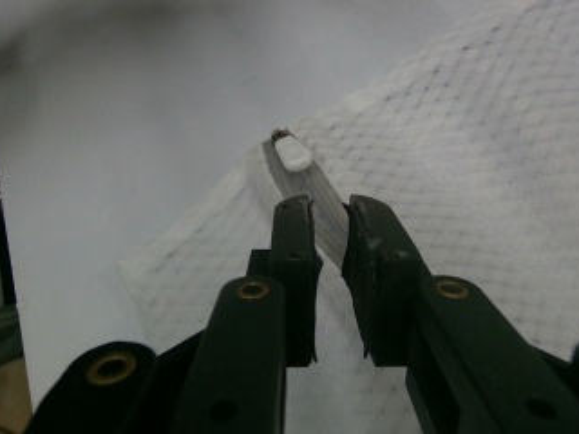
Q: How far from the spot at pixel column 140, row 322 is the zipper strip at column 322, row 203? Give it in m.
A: 0.086 m.
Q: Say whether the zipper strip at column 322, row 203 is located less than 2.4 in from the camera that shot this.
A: Nope.
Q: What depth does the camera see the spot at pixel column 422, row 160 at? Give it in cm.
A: 14.7 cm.
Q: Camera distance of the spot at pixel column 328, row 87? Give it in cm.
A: 17.4 cm.
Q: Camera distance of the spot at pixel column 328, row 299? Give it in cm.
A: 13.7 cm.
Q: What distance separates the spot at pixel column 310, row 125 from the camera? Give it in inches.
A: 6.6 in.
